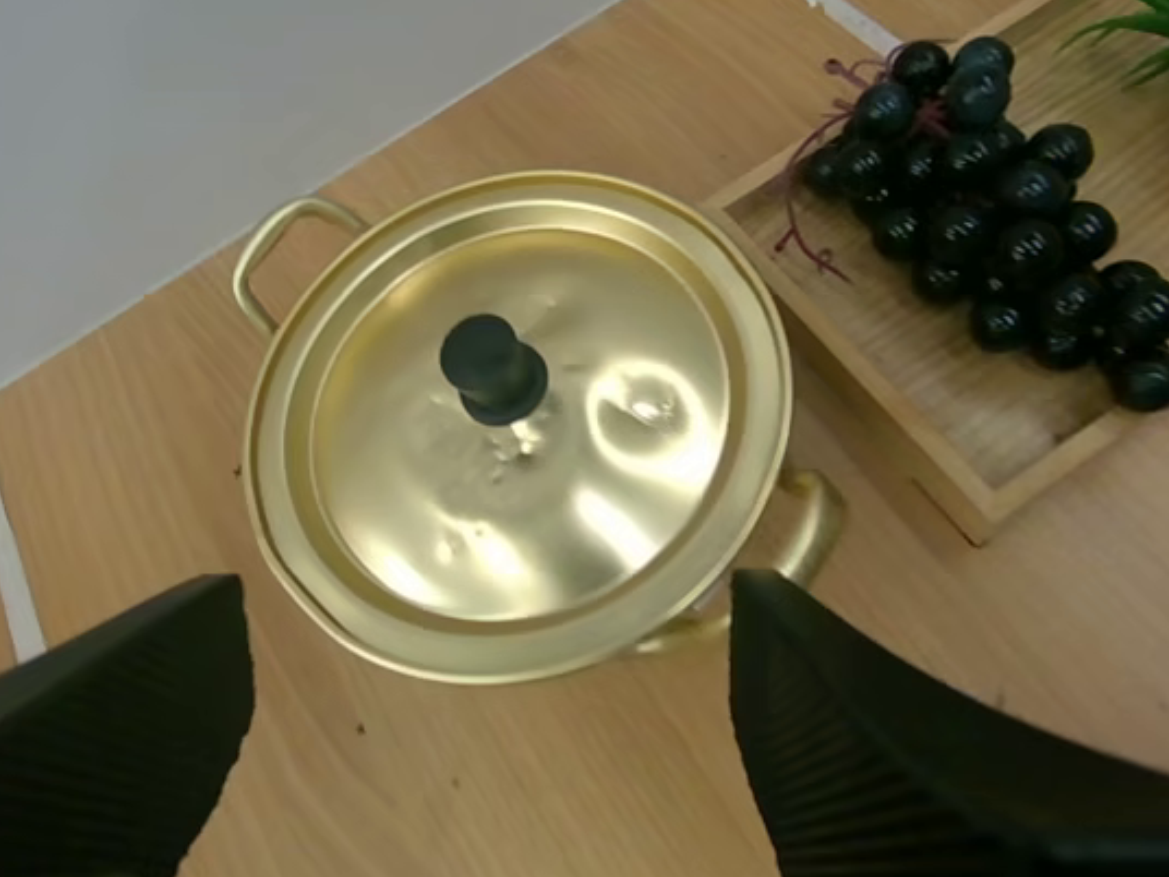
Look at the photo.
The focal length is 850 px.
Q: I'd like to know the width of the small black knob.
A: 0.034 meters
Q: Estimate the camera's range to the small black knob.
A: 0.234 meters
